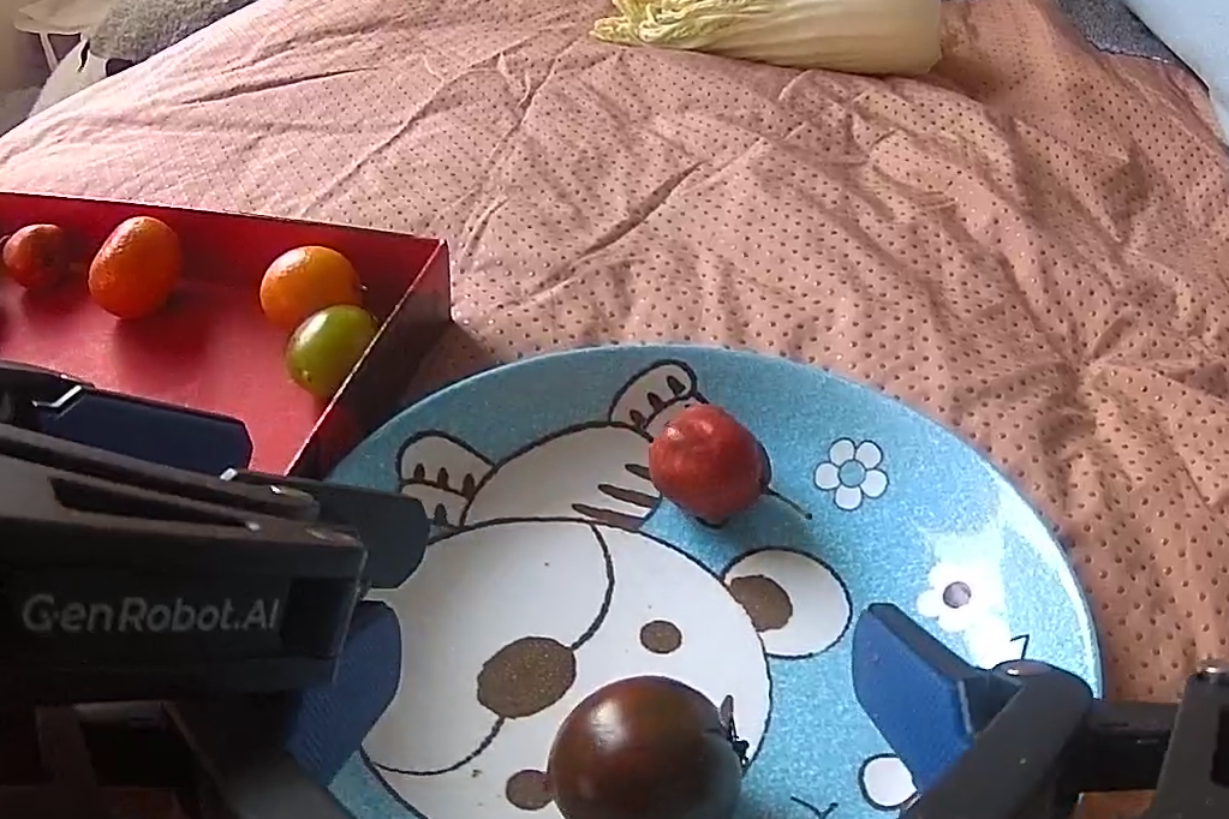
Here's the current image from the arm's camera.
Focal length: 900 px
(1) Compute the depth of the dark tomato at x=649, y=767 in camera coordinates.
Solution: approximately 16.7 centimeters
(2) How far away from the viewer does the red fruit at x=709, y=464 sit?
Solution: approximately 24.7 centimeters
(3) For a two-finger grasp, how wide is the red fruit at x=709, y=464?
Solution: approximately 3.4 centimeters
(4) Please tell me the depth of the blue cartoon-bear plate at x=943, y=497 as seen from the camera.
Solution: approximately 25.0 centimeters
